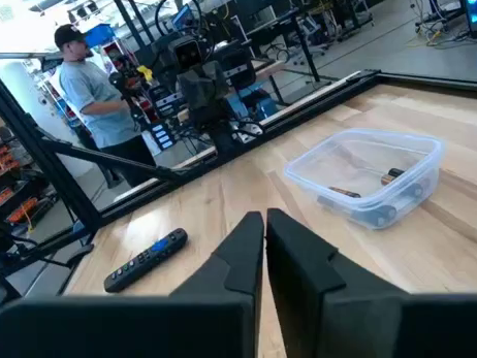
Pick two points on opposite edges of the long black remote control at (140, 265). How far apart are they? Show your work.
Actual size ≈ 13.5 cm
Opposite edges: (105, 289), (186, 234)
Size in pixels = sqrt((186 - 105)^2 + (289 - 234)^2) = 98 px
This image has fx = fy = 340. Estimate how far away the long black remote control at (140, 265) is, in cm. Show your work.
Depth = focal length * actual size / size in pixels = 340 * 13.5 / 98 = 46.8 cm
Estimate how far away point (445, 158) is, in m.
0.39
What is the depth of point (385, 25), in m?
4.23
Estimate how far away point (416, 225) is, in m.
0.32
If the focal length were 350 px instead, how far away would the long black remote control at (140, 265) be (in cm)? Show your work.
Depth = focal length * actual size / size in pixels = 350 * 13.5 / 98 = 48.2 cm
